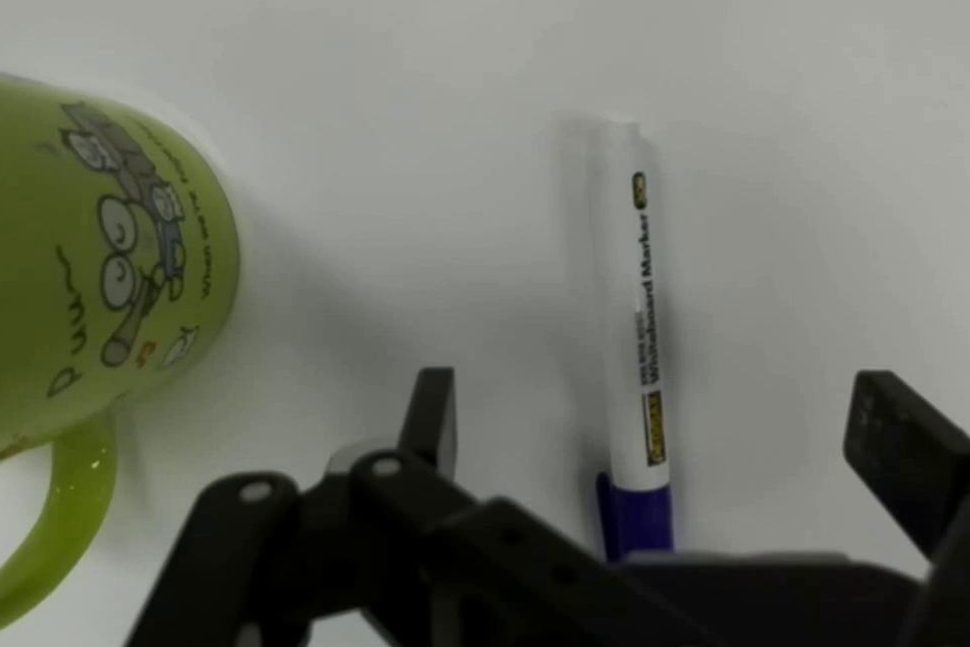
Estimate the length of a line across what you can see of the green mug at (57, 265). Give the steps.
True size ≈ 11.1 cm
Opposite edges: (57, 88), (57, 586)
Apparent size = 586 - 88 = 498 px
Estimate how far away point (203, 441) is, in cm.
21.3
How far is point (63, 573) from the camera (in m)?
0.173
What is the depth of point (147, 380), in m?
0.177
